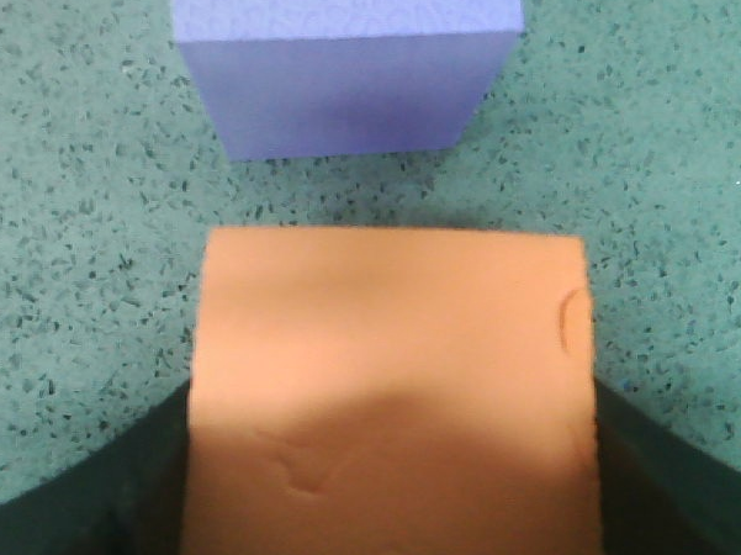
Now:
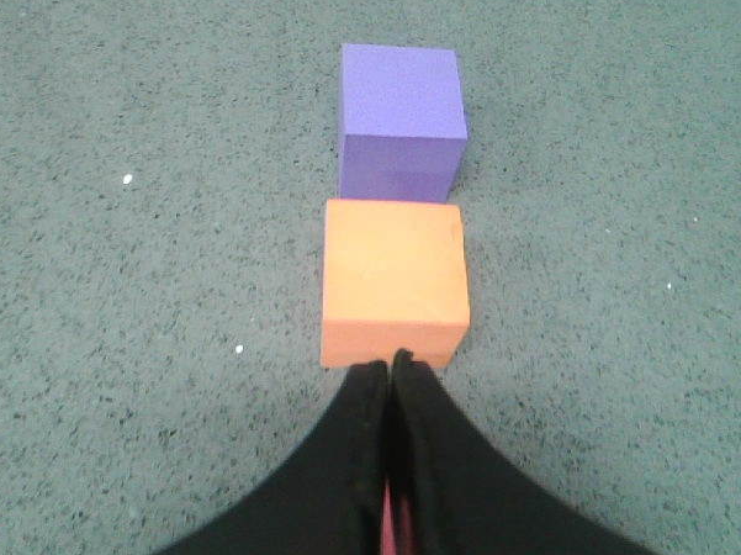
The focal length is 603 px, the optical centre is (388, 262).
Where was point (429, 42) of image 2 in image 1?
out of view
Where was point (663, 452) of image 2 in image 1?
out of view
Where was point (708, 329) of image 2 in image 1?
out of view
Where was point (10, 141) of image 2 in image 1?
out of view
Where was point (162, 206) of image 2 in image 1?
out of view
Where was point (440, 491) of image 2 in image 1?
on the gripper
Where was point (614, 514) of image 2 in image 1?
out of view
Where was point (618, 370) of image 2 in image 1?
out of view
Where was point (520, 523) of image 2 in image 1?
on the gripper
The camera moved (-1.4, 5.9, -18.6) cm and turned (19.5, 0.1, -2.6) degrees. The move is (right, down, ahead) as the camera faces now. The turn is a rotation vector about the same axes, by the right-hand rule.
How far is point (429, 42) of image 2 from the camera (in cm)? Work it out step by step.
In image 1: out of view, so can't triangulate
Depth: about 41.7 cm
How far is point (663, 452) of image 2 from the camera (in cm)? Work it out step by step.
In image 1: out of view, so can't triangulate
Depth: about 29.7 cm
